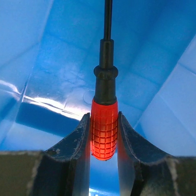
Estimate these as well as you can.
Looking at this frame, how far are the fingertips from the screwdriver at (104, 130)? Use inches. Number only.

0.9

